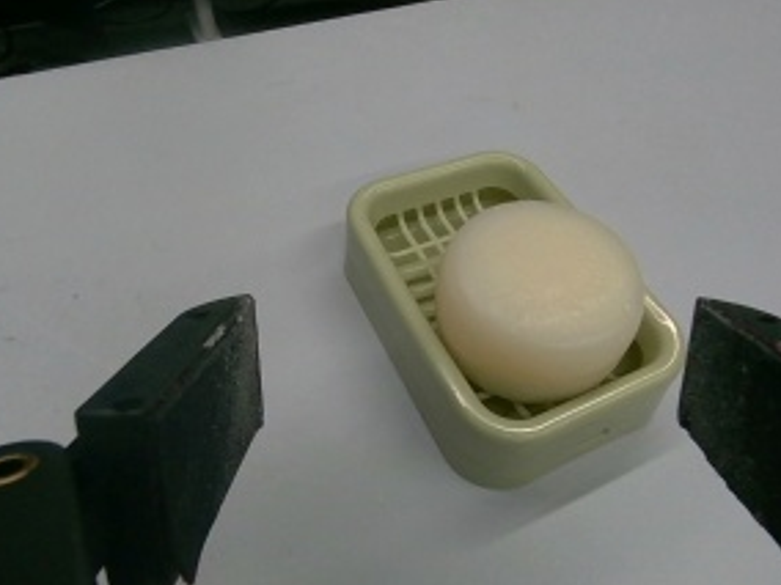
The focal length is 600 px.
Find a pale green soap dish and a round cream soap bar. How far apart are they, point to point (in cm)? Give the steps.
Pale green soap dish: pixel (507, 440), depth ≈ 17.3 cm
Round cream soap bar: pixel (540, 281), depth ≈ 18.3 cm
Offset across the image ≈ 4.8 cm
Depth offset = 18.3 − 17.3 = 1.0 cm
Distance = √(offset across the image² + depth offset²) = √(4.8² + 1.0²) = 4.9 cm
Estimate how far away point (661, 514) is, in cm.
19.4
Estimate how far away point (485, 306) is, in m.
0.180
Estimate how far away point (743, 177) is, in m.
0.306
